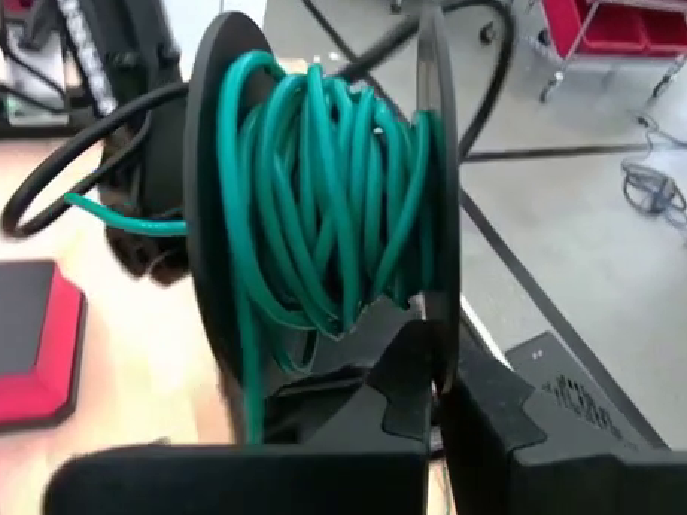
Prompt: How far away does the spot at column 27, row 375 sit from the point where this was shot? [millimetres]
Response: 301 millimetres

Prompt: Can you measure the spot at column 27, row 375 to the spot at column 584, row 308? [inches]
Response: 65.8 inches

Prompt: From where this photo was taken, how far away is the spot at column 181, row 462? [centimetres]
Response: 3.5 centimetres

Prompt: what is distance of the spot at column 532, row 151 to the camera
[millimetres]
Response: 2294 millimetres

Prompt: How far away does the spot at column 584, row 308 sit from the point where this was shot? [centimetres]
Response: 161.0 centimetres

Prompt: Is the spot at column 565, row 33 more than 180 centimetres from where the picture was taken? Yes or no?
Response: Yes

